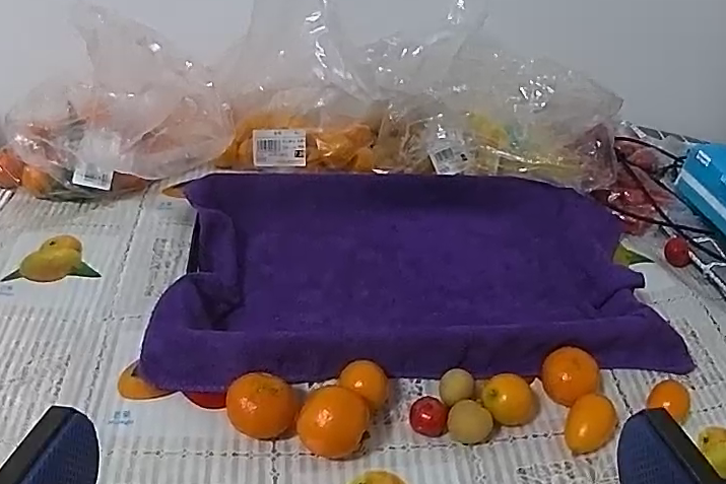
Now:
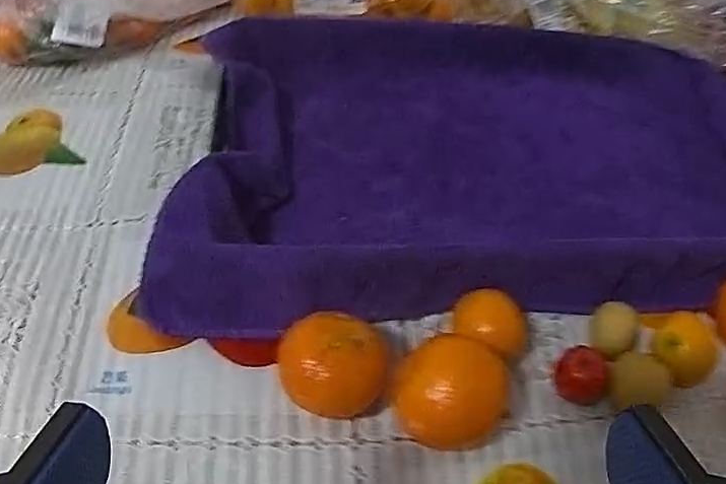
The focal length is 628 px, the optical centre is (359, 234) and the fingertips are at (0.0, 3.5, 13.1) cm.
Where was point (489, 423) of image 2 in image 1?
[356, 441]
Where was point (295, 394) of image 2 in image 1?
[236, 423]
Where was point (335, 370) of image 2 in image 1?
[259, 406]
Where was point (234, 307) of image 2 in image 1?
[200, 372]
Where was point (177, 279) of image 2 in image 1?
[164, 354]
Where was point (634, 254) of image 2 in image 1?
[470, 336]
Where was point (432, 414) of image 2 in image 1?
[316, 431]
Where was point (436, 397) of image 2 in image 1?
[319, 420]
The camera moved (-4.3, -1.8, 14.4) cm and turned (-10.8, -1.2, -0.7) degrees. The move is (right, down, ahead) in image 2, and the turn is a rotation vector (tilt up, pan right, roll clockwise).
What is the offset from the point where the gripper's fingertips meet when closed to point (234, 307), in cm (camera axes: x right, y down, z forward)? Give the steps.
Same point in image 1: (200, 372)
Lens distortion: too large to triangulate
Depth: about 25.1 cm
Right of the camera = (x - centre x) * depth / focal length = (234 - 359) * 25.1 / 628 = -5.0 cm
Down from the camera = (y - centre y) * depth / focal length = (307 - 234) * 25.1 / 628 = 2.9 cm
From the fingertips = (right, down, depth) - fingertips = (-5.0, 2.9, 25.1) - (0.0, 3.5, 13.1) = (-5.0, -0.6, 12.0) cm
Is that point where the fingertips would close? no
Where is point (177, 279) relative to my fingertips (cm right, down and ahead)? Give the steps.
Same point in image 1: (164, 354)
Lens distortion: too large to triangulate
Depth: about 24.9 cm
Right of the camera: about -7.5 cm
Down from the camera: about 1.8 cm
From the fingertips = (right, down, depth) - fingertips = (-7.5, 1.8, 24.9) - (0.0, 3.5, 13.1) = (-7.5, -1.7, 11.8) cm
Is that point where the fingertips would close? no
